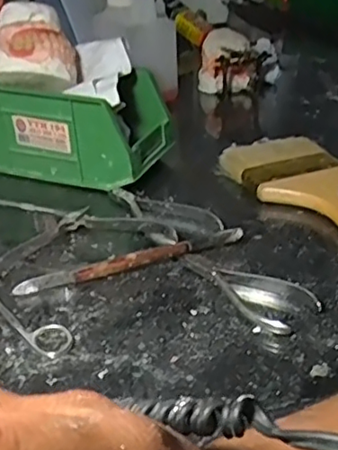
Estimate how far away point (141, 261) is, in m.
0.430
